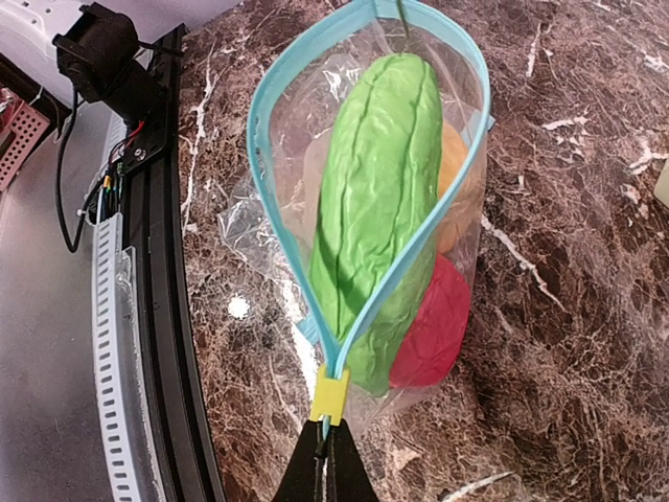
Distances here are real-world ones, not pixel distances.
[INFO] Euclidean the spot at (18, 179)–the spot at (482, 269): 808 mm.
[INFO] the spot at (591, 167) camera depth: 193 mm.
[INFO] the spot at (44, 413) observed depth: 286 mm.
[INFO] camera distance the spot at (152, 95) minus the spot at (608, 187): 172 mm.
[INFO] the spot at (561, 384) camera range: 160 mm.
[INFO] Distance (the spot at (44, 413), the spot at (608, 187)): 559 mm.
